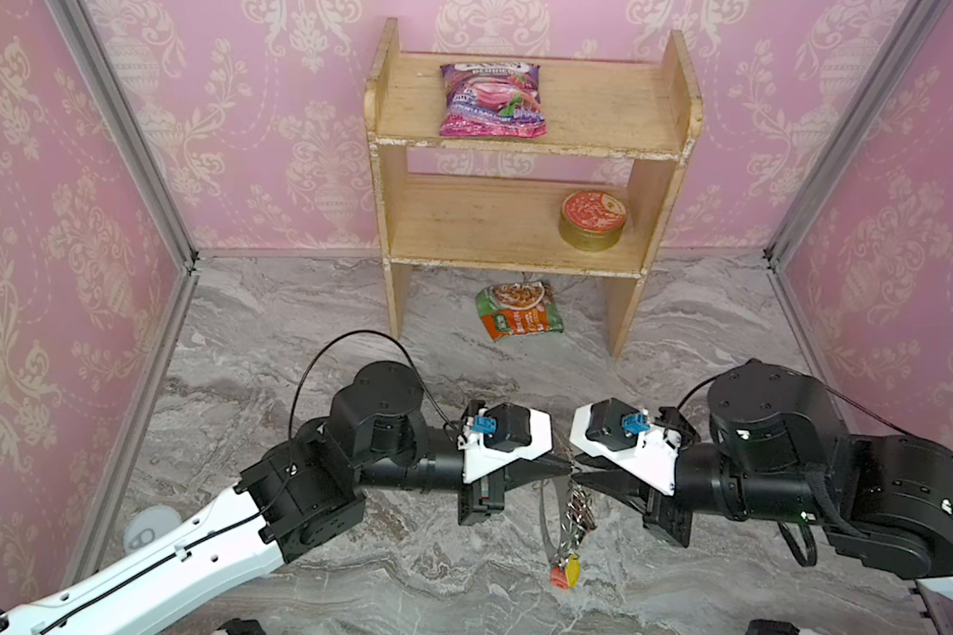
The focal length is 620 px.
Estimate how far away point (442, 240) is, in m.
0.963
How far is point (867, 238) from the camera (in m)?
1.023
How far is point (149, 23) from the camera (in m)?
0.924
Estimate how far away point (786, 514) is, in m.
0.443
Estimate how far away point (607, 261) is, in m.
0.930
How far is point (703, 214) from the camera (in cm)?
120.4
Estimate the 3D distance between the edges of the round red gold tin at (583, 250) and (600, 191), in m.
0.101
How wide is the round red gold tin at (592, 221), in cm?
9.8
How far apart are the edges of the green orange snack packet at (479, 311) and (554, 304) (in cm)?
13.7
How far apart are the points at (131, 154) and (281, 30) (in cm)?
35.0
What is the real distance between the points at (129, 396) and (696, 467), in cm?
96.0
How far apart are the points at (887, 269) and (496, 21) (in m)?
0.724
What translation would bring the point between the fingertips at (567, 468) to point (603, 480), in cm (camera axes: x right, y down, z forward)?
2.2, -0.2, -4.9
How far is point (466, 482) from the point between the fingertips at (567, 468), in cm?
10.5
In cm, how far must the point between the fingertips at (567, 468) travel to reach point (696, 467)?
13.1
